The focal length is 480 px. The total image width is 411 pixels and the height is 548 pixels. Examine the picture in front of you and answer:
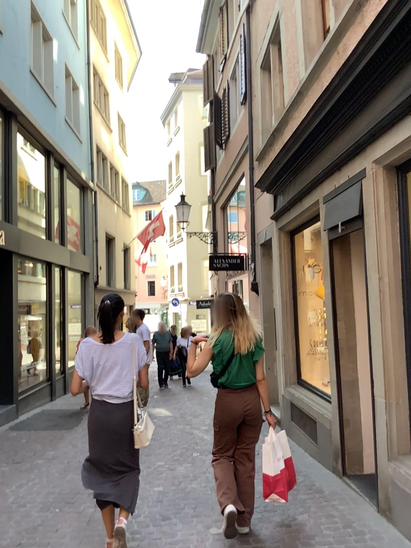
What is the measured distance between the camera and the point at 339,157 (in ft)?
12.8

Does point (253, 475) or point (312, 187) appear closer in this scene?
point (253, 475)

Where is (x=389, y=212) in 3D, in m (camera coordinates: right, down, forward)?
(1.28, -0.43, 3.37)

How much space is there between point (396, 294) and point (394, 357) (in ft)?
1.43

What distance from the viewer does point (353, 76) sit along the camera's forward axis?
11.1ft

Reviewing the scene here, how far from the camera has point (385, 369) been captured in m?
3.37

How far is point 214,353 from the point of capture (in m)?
3.29

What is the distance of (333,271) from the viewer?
453 centimetres

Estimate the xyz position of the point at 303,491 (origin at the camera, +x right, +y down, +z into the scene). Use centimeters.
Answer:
(82, 182, 403)

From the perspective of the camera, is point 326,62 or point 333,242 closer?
point 326,62

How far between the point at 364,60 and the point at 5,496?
4443 millimetres

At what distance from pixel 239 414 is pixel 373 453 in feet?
4.34

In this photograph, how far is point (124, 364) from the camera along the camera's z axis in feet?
10.2

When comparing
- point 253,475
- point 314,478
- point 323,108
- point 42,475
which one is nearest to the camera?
point 253,475

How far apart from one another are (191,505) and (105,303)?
1.89 metres

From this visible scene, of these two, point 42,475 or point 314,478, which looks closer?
point 314,478

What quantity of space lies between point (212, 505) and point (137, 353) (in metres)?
1.55

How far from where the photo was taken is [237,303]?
328 centimetres

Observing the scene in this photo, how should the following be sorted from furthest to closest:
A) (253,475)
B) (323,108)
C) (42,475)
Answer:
1. (42,475)
2. (323,108)
3. (253,475)

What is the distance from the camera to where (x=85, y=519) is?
362cm

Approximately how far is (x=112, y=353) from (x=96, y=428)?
1.61 ft

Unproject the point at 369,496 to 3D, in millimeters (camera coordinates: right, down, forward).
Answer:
(1297, 1763, 3831)

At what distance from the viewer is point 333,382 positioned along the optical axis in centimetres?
451
